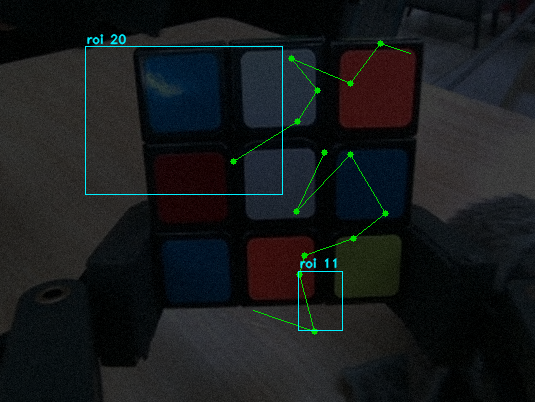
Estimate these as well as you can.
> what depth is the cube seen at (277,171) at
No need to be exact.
The cube seen at (277,171) sits about 77 millimeters away.
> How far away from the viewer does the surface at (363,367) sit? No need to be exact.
It's roughly 171 millimeters from the lens.
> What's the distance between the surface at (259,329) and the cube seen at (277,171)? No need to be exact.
Around 128 millimeters, point to point.
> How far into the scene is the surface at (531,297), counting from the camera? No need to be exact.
Depth: 64 millimeters.
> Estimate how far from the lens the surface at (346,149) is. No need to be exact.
I'd say 77 millimeters.
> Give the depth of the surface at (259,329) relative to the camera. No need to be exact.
Maybe 184 millimeters.
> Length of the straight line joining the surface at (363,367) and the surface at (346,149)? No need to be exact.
132 millimeters or so.
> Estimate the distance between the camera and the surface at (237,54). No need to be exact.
Approximately 72 millimeters.
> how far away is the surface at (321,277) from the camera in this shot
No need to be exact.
85 millimeters, roughly.
